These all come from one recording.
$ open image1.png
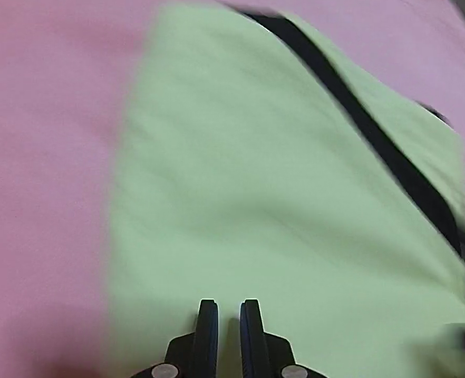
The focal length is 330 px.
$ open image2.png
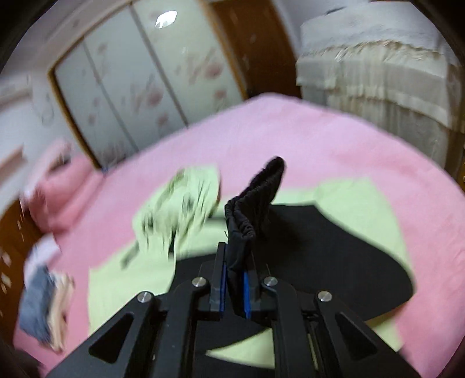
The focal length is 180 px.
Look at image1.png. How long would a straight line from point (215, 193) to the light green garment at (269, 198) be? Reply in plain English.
~3.2cm
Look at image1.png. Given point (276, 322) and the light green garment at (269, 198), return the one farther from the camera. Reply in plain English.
The farther one is the light green garment at (269, 198).
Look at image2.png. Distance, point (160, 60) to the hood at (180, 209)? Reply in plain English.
Straight line: 178.6cm.
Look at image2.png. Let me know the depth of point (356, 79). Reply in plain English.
About 75.5cm.
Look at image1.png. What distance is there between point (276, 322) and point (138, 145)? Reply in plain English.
~13.7cm
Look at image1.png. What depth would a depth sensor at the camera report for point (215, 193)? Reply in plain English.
Around 19.1cm.
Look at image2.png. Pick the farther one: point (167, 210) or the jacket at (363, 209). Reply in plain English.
Point (167, 210) is the farther one.
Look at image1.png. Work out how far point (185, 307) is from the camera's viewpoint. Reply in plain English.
Looks like 16.4cm.
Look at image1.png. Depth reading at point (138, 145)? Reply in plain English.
The depth is 20.3cm.
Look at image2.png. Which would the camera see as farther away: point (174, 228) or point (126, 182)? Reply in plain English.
Farther: point (126, 182)
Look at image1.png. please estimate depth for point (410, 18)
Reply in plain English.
Close to 42.5cm.
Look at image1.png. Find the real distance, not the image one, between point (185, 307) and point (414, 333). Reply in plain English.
Roughly 15.3cm in a straight line.
